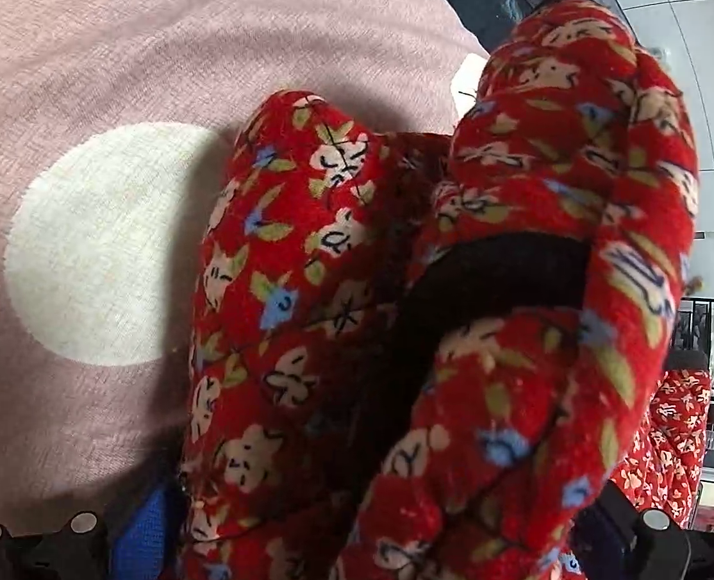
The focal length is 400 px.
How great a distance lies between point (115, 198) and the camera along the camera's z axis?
0.106m

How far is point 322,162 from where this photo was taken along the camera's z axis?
0.089 metres

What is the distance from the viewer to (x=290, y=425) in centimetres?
7.8

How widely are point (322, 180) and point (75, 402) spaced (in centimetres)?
9.4

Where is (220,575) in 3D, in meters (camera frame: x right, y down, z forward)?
(-0.032, 0.062, 0.066)

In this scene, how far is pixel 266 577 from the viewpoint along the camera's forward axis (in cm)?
6.6

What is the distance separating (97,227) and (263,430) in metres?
0.083

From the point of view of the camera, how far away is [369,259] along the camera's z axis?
88 mm

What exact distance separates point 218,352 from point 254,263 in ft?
0.073

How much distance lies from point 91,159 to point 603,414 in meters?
0.144

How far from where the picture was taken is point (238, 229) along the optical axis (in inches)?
3.53

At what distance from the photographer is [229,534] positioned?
71 mm

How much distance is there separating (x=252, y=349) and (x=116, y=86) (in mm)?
105

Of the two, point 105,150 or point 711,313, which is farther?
point 711,313

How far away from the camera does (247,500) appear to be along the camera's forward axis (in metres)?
0.074

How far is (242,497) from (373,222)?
68 millimetres

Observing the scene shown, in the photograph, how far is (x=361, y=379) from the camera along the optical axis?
0.083 metres

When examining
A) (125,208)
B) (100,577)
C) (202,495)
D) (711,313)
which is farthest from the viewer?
(711,313)

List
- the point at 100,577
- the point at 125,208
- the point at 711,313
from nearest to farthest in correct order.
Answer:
the point at 100,577
the point at 125,208
the point at 711,313

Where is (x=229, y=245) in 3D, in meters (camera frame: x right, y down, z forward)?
(-0.030, -0.011, 0.090)

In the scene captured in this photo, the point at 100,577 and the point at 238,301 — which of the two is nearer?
the point at 100,577

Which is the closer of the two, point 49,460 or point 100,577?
point 100,577

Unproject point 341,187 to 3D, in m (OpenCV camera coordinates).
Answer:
(-0.004, -0.024, 0.088)
